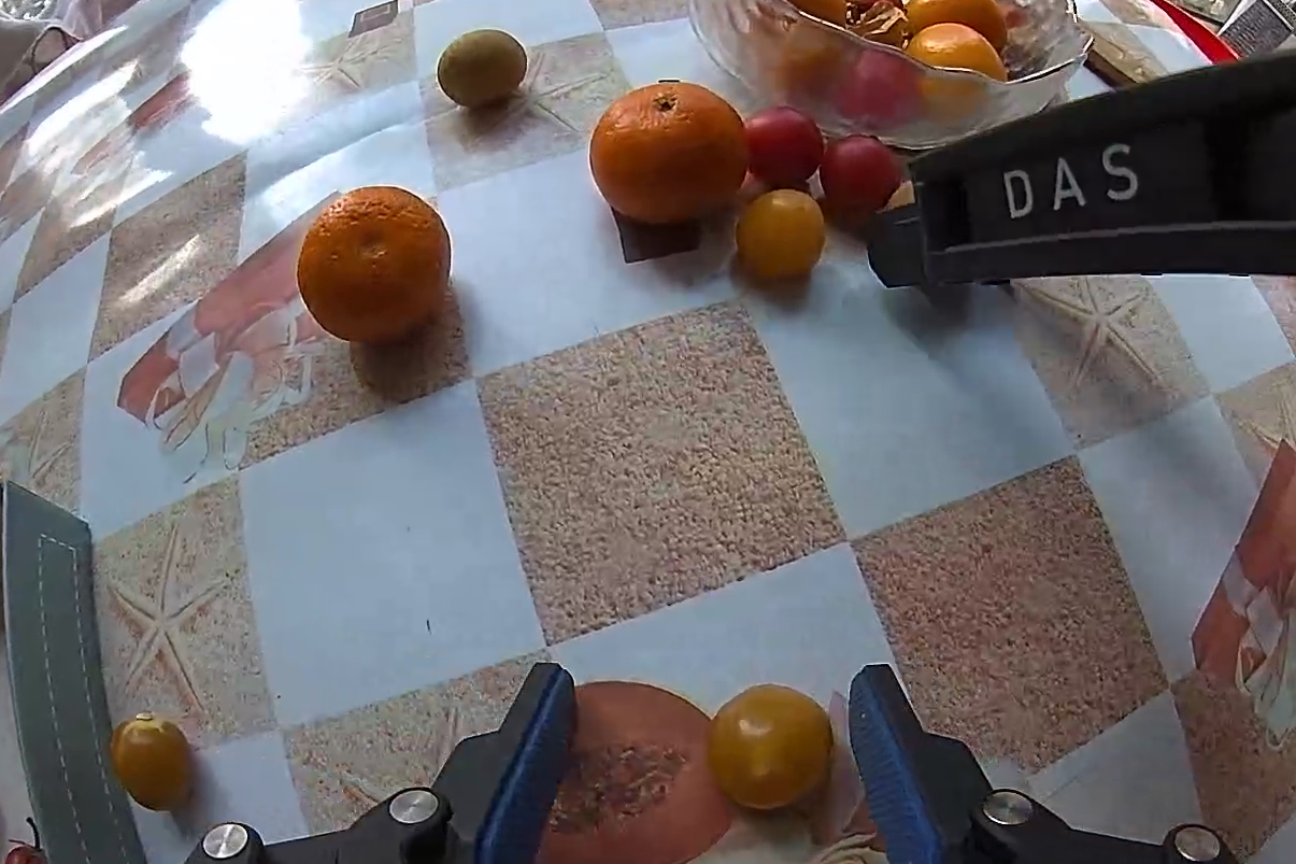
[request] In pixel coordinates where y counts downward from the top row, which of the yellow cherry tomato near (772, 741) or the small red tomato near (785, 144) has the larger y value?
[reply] the yellow cherry tomato
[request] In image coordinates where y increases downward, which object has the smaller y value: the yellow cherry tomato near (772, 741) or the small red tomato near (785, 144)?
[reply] the small red tomato
